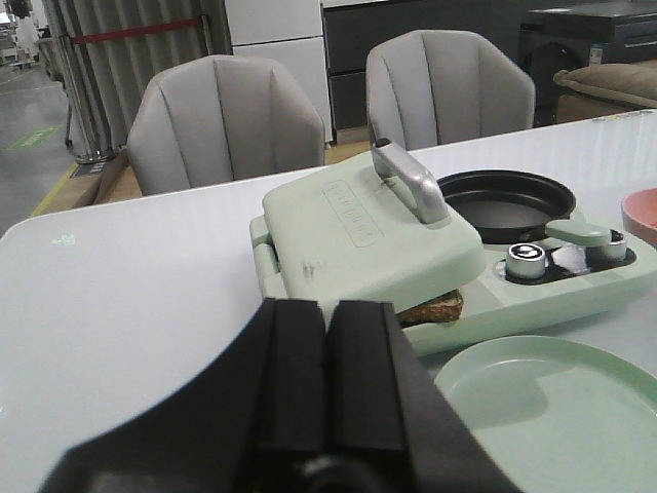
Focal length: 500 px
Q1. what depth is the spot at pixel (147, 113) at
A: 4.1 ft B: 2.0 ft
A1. A: 4.1 ft

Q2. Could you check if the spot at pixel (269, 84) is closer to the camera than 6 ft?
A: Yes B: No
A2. A: Yes

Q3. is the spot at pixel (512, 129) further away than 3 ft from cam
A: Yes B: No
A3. A: Yes

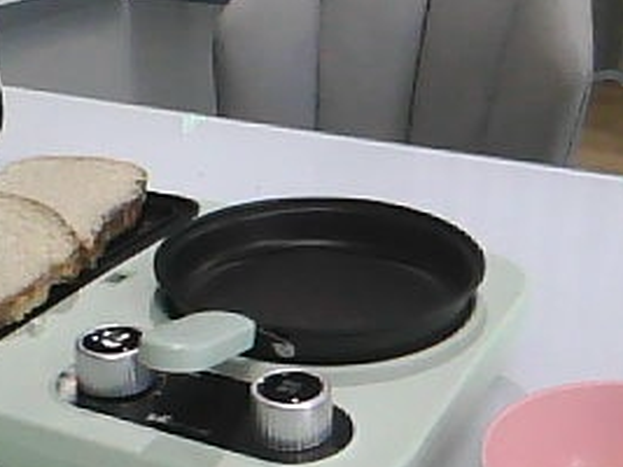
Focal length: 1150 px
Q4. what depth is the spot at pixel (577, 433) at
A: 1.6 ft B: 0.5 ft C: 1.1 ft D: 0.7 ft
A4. A: 1.6 ft

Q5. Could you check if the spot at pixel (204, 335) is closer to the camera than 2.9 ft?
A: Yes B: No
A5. A: Yes

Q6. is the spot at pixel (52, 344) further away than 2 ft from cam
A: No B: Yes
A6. A: No

